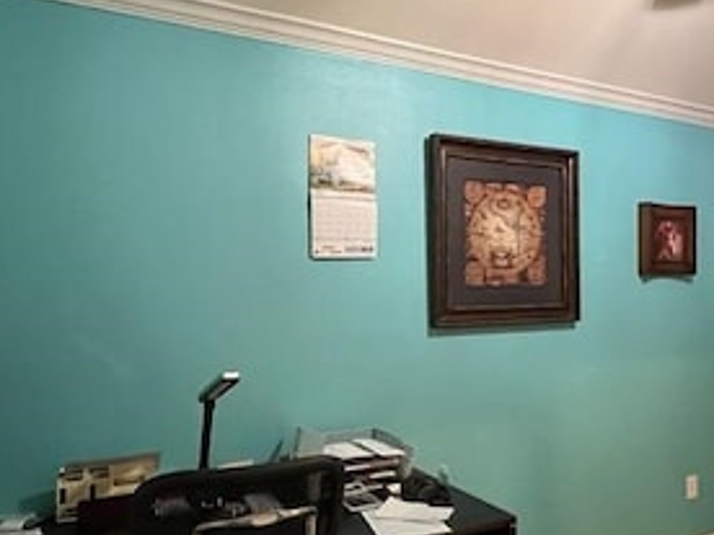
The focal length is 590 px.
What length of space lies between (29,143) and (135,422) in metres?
0.89

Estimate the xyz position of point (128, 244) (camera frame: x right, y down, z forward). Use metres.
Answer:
(-0.69, -0.07, 1.97)

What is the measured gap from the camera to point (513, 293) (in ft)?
8.05

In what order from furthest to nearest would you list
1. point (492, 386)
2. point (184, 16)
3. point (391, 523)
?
point (492, 386)
point (184, 16)
point (391, 523)

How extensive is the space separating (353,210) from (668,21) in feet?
5.17

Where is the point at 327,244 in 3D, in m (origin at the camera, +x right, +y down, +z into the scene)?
(-0.08, -0.08, 2.19)

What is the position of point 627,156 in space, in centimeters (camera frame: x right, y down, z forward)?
(133, -53, 274)

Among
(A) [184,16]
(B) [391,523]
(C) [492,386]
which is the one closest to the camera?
(B) [391,523]

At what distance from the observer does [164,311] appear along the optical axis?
2.00 meters

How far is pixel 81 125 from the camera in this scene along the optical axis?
1.93m

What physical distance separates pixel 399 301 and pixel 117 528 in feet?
3.84

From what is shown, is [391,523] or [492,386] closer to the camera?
[391,523]

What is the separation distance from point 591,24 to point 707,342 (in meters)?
1.74

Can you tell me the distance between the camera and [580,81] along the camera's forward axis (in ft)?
8.51

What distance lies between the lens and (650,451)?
8.96ft

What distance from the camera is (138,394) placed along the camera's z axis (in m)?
1.95

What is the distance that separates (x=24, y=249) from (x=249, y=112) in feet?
2.65

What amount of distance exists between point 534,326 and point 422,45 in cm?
126

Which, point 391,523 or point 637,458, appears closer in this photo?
point 391,523

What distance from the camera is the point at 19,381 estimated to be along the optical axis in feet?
6.01

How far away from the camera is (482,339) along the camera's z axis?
243cm

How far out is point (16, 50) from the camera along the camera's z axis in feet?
6.18

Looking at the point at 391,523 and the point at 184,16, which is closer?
the point at 391,523
